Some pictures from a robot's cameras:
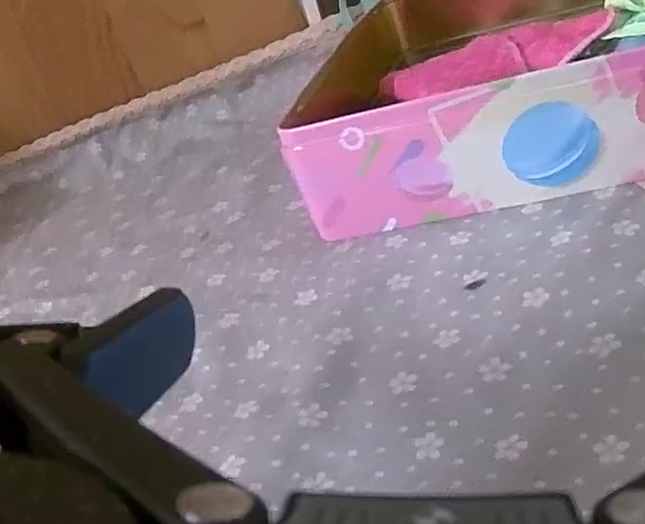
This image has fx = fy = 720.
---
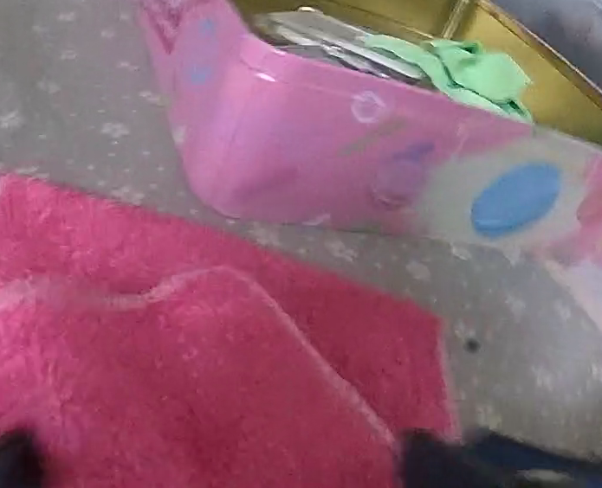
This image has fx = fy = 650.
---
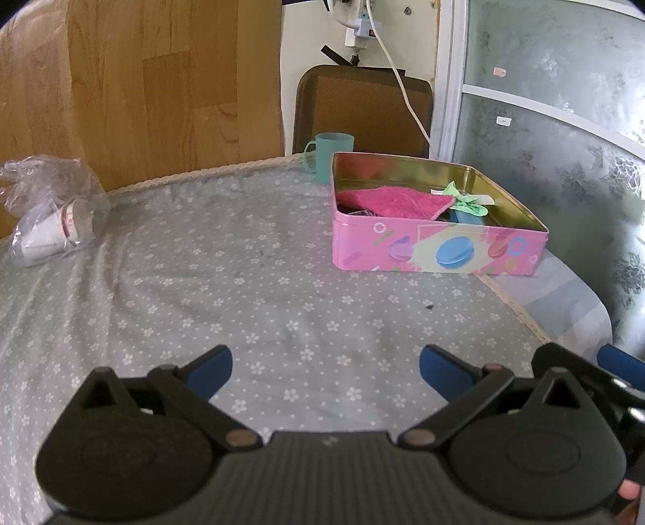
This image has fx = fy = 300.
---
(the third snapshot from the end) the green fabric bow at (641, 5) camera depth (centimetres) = 39.3
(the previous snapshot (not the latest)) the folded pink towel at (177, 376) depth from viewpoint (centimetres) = 15.1
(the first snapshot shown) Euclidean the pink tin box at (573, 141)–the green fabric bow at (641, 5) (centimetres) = 14.4
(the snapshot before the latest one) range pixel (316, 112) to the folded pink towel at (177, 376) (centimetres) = 11.0
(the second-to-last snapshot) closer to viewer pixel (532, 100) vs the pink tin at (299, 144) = pink tin at (299, 144)
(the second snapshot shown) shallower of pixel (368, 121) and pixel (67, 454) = pixel (67, 454)
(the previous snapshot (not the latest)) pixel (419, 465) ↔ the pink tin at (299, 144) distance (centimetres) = 13.1
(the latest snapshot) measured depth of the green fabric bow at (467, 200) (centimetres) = 41.9
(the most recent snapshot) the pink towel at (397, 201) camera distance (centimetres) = 41.6
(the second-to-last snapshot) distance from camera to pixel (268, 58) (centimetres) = 20.7
